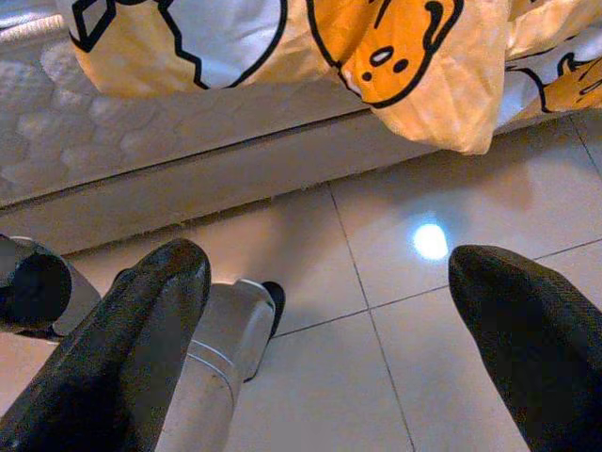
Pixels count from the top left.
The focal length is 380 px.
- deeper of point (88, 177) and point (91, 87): point (88, 177)
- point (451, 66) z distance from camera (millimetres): 285
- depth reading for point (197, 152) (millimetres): 495
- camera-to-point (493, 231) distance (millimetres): 720
